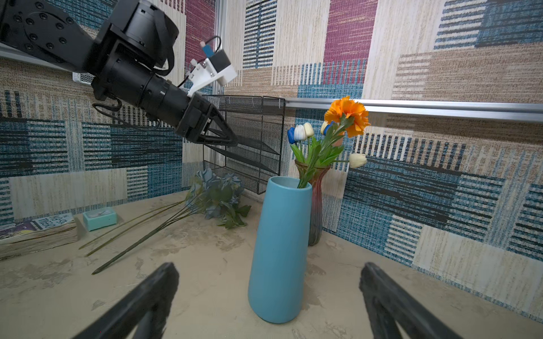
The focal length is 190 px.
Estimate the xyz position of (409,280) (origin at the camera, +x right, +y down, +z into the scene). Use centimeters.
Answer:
(33.3, 25.1, 45.1)

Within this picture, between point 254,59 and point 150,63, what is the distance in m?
0.576

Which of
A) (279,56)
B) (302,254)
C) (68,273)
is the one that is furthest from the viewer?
(279,56)

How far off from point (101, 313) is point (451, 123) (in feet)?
2.566

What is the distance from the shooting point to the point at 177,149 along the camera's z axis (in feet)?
2.732

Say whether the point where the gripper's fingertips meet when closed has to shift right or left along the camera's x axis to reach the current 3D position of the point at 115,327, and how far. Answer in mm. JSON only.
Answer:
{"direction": "left", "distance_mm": 47}

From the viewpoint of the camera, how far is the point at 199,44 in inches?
32.15

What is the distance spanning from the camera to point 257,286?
315 millimetres

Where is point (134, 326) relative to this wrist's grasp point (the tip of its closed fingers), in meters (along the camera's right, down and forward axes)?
(-0.047, 0.003, -0.026)

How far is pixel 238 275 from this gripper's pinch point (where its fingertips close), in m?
0.357

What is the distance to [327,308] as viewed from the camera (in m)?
0.353

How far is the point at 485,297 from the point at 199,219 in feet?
2.469

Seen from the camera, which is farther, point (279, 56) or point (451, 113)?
point (279, 56)

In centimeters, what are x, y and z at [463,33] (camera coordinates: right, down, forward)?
(43.1, -27.7, 42.2)

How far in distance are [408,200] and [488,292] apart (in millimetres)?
239

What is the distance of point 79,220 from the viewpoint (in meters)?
0.525

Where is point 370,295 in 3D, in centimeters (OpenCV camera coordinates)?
(4.6, 5.5, 8.6)

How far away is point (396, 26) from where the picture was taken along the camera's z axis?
0.489 metres

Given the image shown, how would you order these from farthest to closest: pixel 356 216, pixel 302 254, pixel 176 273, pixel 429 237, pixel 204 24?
pixel 204 24 > pixel 356 216 > pixel 429 237 > pixel 302 254 > pixel 176 273

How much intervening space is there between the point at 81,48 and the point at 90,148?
0.519 meters

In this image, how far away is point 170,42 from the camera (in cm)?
27.8

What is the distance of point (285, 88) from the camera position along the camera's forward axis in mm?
707

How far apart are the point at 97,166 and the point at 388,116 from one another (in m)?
0.912

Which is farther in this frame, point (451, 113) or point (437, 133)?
point (437, 133)

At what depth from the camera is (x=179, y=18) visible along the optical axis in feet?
2.409

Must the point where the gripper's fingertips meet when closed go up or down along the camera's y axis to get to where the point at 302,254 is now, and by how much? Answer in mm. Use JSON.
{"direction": "down", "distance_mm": 80}
